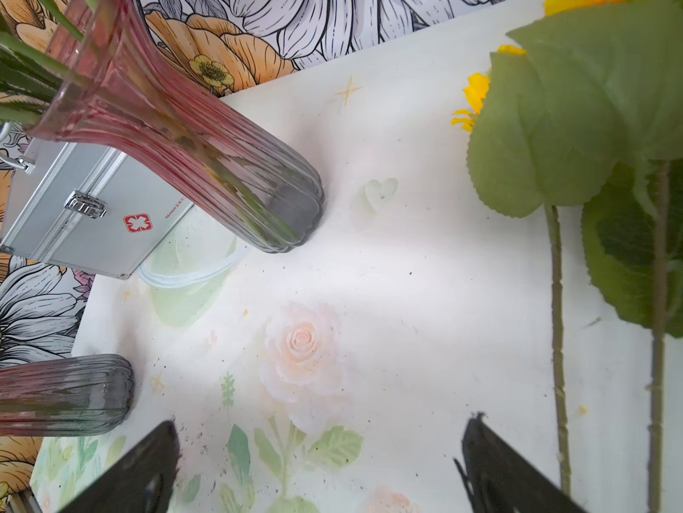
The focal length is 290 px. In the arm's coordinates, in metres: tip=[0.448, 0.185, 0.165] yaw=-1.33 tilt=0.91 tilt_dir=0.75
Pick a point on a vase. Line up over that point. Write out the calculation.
Vase: pixel (57, 398)
Spot straight below the gripper: (428, 393)
Error right in the image: about -0.427 m
Error up in the image: about -0.022 m
Image right, in the arm's axes = (cos(yaw), sin(yaw)) = (cos(-1.33), sin(-1.33)) = (0.238, -0.971)
Image up, in the arm's axes = (-sin(yaw), cos(yaw)) = (0.971, 0.238)
Move = error right * image right + error up * image up = -0.427 * (0.238, -0.971) + (-0.022) * (0.971, 0.238) = (-0.123, 0.409) m
New position = tip + move = (0.448, 0.185) + (-0.123, 0.409) = (0.325, 0.594) m
Distance to move = sqrt((-0.123)^2 + 0.409^2) = 0.427 m
Lined up already (within 0.02 m)? 0.427 >= 0.02, so no
